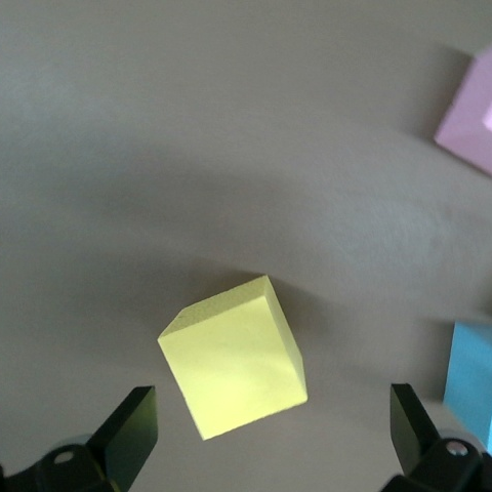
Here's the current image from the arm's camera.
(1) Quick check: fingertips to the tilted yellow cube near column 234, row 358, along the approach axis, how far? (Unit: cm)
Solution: Approximately 4.3 cm.
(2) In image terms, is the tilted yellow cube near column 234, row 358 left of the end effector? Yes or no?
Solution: Yes.
